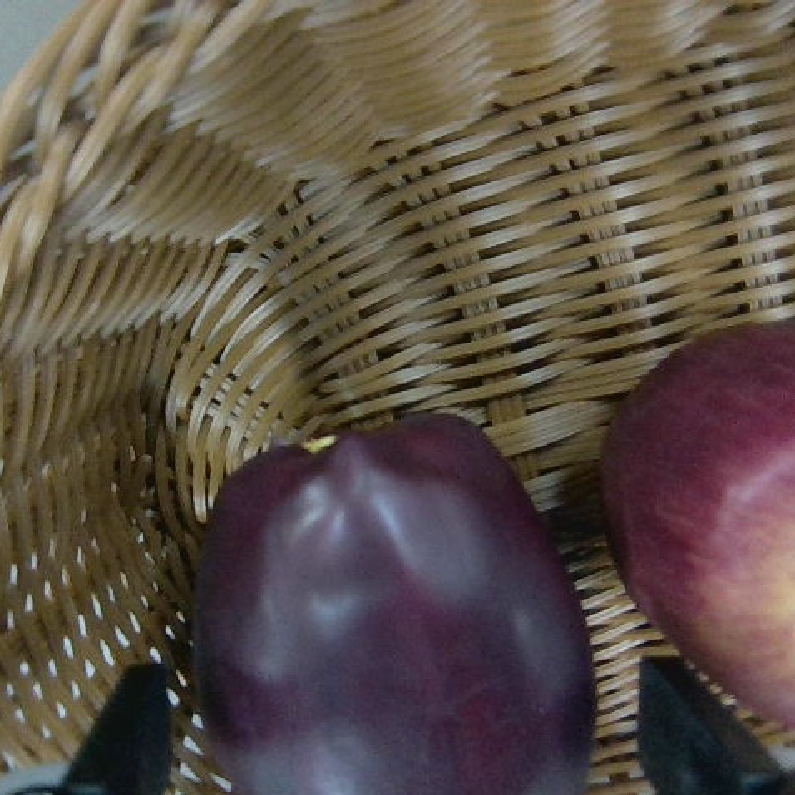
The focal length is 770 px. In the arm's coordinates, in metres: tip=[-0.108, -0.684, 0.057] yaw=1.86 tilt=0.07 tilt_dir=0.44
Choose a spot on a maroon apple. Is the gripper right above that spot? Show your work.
Maroon apple: at (391, 636)
Going straight down, the gripper lands at: (397, 677)
Error right in the image ≈ -0.003 m
Error up in the image ≈ 0.022 m
Image right, in the arm's axes = (cos(yaw), sin(yaw)) = (cos(1.86), sin(1.86)) = (-0.285, 0.958)
Image up, in the arm's axes = (-sin(yaw), cos(yaw)) = (-0.958, -0.285)
Move = error right × image right + error up × image up = -0.003 × (-0.285, 0.958) + 0.022 × (-0.958, -0.285) = (-0.020, -0.009) m
Goal = tip + move = (-0.108, -0.684) + (-0.020, -0.009) = (-0.128, -0.693) m
Distance to move = √((-0.020)² + (-0.009)²) = 0.022 m
Lined up (within 0.02 m)? 0.022 ≥ 0.02, so no
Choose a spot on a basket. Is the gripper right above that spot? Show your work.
Basket: at (232, 228)
Going straight down, the gripper lands at: (397, 677)
Error right in the image ≈ -0.033 m
Error up in the image ≈ 0.092 m
Image right, in the arm's axes = (cos(yaw), sin(yaw)) = (cos(1.86), sin(1.86)) = (-0.285, 0.958)
Image up, in the arm's axes = (-sin(yaw), cos(yaw)) = (-0.958, -0.285)
Move = error right × image right + error up × image up = -0.033 × (-0.285, 0.958) + 0.092 × (-0.958, -0.285) = (-0.079, -0.058) m
Goal = tip + move = (-0.108, -0.684) + (-0.079, -0.058) = (-0.187, -0.742) m
Distance to move = √((-0.079)² + (-0.058)²) = 0.098 m
Lined up (within 0.02 m)? 0.098 ≥ 0.02, so no
